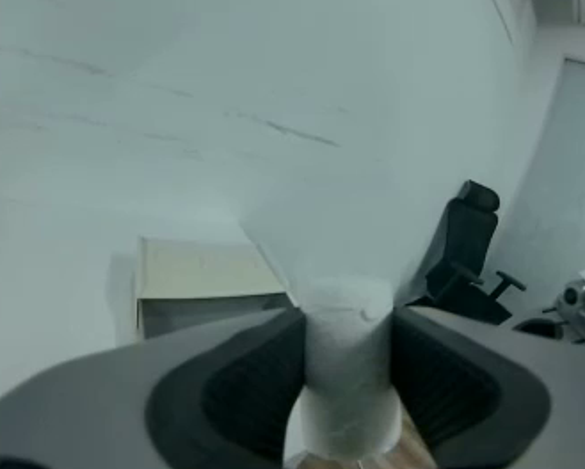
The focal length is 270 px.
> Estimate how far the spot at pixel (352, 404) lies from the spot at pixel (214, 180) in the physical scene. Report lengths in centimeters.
62.0 centimeters
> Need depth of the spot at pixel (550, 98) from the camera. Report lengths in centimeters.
115.8 centimeters
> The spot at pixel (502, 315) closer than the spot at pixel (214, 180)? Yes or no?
no
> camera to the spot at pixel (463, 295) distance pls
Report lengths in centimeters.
150.4 centimeters
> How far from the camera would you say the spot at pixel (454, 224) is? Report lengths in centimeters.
152.4 centimeters
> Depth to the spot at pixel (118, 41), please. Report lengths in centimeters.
38.1 centimeters
